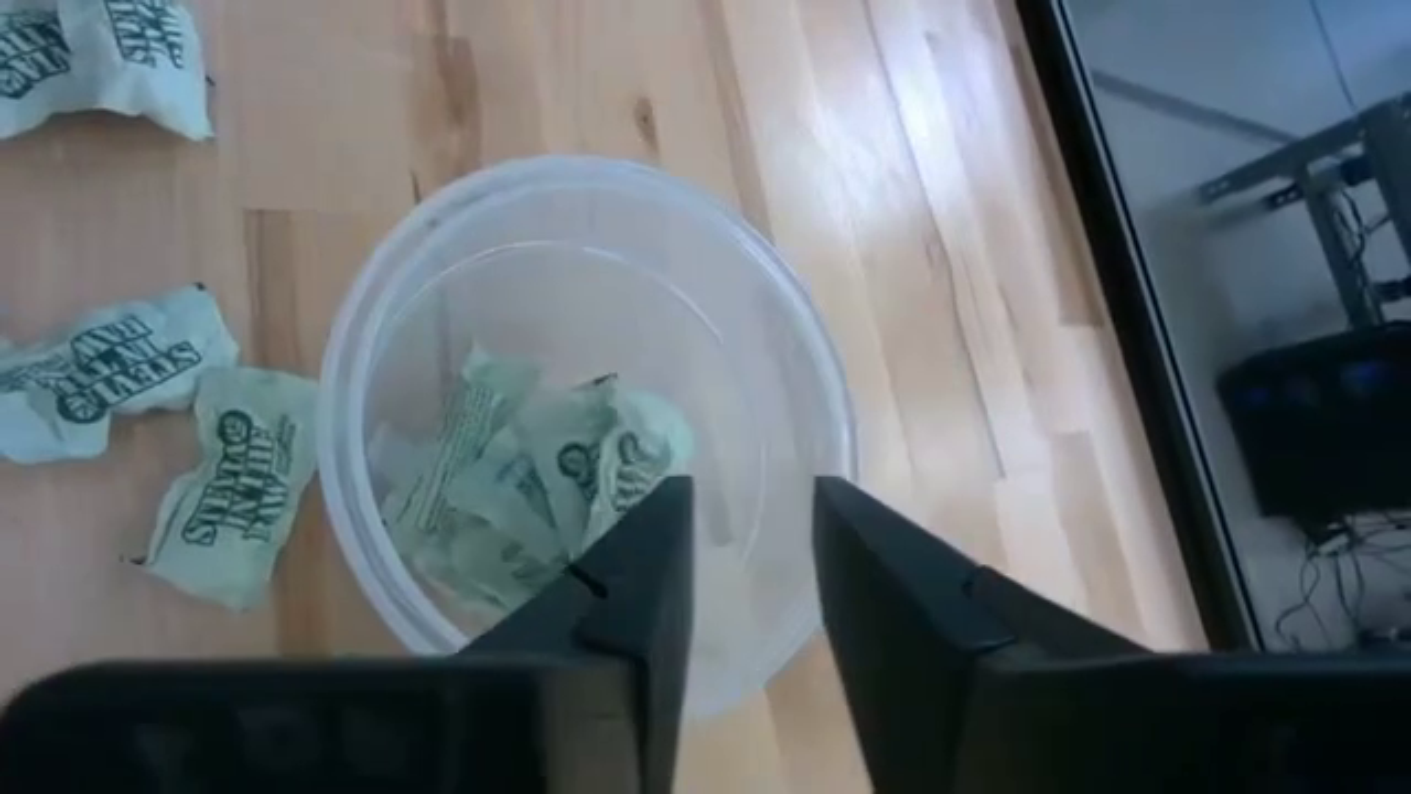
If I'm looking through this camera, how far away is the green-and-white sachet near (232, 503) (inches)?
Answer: It's 6.4 in away.
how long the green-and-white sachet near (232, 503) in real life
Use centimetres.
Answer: I'd put the green-and-white sachet near (232, 503) at 5.1 cm.
